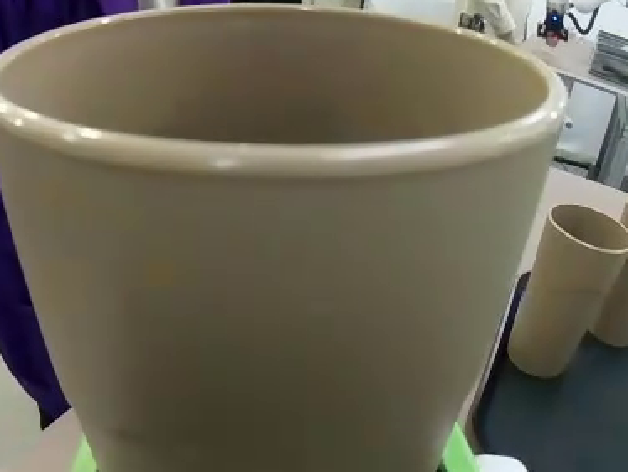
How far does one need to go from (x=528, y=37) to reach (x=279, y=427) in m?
2.765

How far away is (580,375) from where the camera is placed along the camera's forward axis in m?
0.579

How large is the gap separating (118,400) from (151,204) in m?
0.030

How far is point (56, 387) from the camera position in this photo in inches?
28.31

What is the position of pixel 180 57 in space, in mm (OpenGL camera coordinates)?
(-23, 31, -101)

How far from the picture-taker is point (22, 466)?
400mm

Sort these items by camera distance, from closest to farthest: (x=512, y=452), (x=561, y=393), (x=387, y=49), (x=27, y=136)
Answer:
(x=27, y=136)
(x=387, y=49)
(x=512, y=452)
(x=561, y=393)

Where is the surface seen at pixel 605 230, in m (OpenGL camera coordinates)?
(0.283, 0.003, -0.544)

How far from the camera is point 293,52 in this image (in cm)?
10.7

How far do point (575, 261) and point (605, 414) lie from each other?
16.9 centimetres

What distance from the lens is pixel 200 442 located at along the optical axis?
67 mm

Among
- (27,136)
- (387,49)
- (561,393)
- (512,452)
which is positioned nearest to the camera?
(27,136)

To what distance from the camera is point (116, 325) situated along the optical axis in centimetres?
6.0

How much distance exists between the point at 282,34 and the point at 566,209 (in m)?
0.510

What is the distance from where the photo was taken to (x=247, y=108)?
11.0 cm

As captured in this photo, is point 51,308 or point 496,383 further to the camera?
point 496,383

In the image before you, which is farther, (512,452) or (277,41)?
(512,452)

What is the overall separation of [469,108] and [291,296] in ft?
0.177

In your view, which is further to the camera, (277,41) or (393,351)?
(277,41)

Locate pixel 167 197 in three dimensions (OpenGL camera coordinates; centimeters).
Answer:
(-1.2, 0.3, -4.9)

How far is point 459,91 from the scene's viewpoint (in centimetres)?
9.5

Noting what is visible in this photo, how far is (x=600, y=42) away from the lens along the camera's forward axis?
228.6cm
